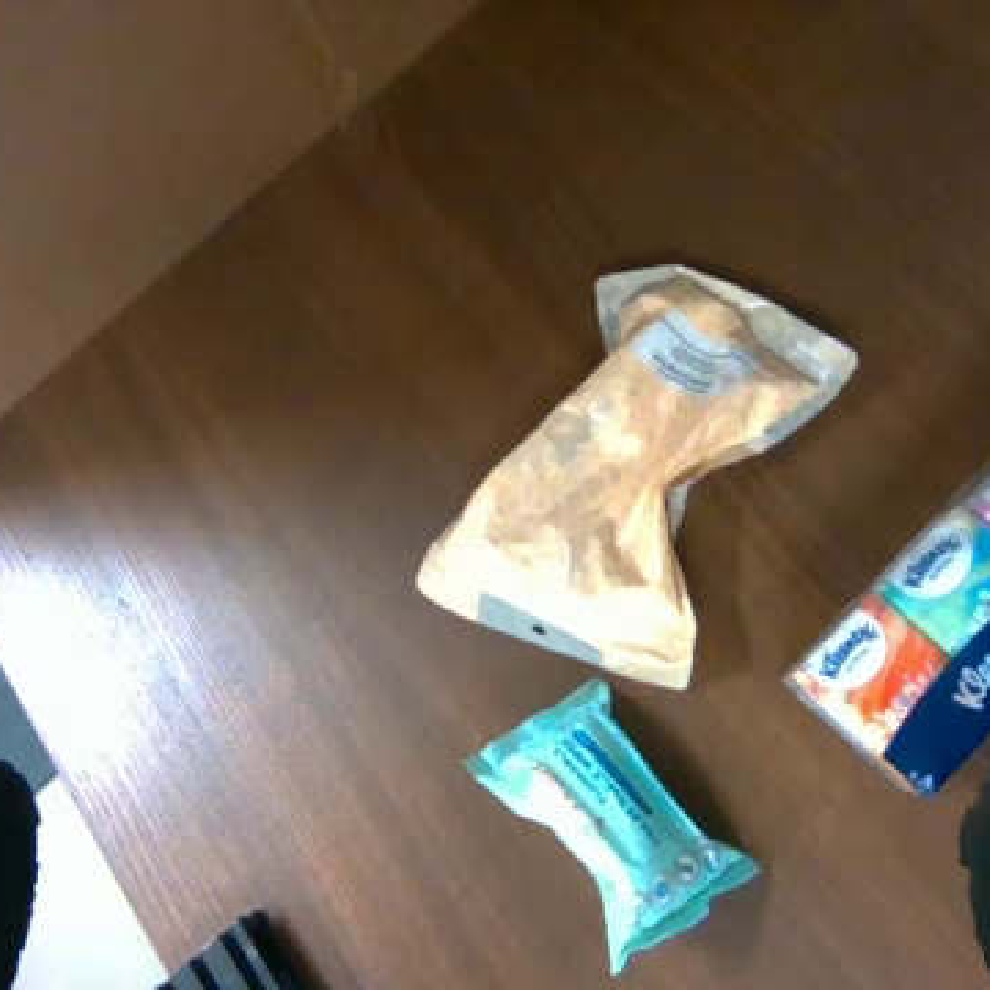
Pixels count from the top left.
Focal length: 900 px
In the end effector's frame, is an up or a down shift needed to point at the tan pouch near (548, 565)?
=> Down.
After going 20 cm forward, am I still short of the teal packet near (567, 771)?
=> Yes.
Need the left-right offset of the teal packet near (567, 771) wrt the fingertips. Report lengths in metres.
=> Right: 0.015 m.
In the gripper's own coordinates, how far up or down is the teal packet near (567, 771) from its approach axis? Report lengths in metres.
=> Down: 0.220 m.
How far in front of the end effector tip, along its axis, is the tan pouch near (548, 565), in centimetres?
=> 31.6 cm.
